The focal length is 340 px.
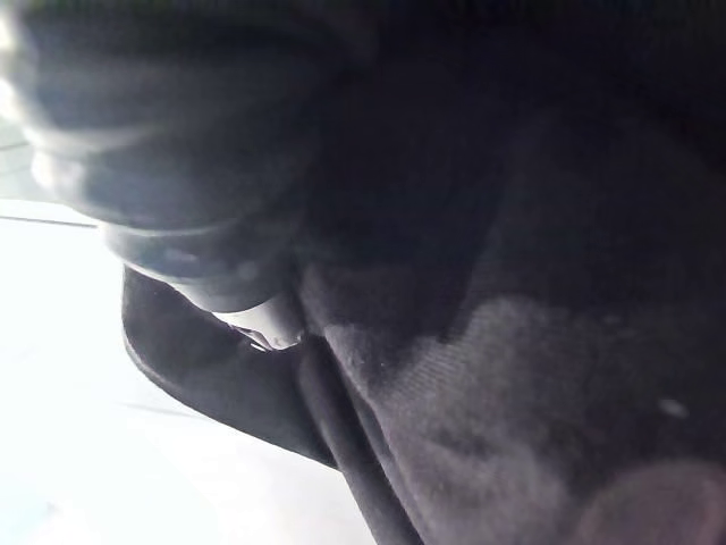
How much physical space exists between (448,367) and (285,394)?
51 mm

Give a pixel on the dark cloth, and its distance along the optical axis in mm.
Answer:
(489, 341), 74 mm

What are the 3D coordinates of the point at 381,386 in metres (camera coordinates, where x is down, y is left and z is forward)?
(0.022, -0.006, 0.074)

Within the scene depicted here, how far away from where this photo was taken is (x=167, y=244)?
0.06 meters

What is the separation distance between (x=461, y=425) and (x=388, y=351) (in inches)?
0.94

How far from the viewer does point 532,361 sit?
0.237ft

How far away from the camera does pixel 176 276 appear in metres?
0.07

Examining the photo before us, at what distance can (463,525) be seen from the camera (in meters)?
0.07

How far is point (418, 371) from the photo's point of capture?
74 millimetres

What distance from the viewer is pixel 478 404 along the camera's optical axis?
0.07 m

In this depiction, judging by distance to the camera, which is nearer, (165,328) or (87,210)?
(87,210)

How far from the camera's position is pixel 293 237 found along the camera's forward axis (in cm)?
7.1

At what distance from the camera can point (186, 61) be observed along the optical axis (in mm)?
42

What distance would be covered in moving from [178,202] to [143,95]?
0.052ft

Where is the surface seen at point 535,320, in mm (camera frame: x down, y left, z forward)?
(7, -38, 71)

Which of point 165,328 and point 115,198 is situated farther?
point 165,328

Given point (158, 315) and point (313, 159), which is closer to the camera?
point (313, 159)
